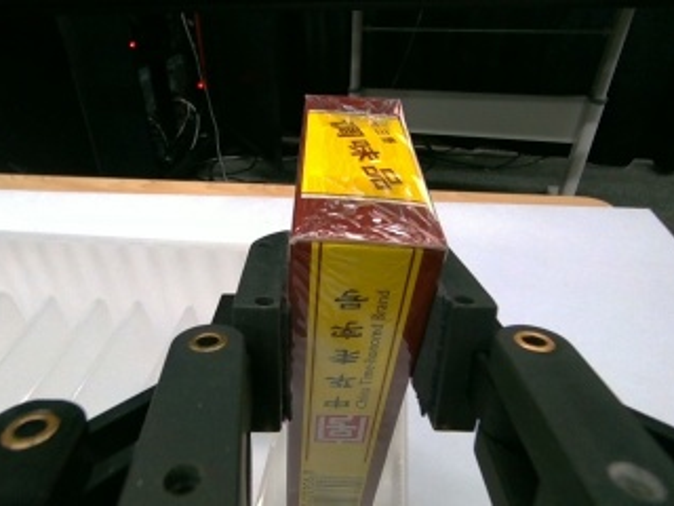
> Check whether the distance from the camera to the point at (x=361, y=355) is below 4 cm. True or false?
false
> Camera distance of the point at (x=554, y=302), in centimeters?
30.6 cm
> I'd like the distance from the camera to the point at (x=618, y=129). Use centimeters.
208.5 cm
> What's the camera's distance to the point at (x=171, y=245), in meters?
0.203 m
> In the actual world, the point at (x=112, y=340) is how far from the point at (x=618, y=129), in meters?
2.379 m
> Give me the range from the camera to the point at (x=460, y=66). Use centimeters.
175.0 cm
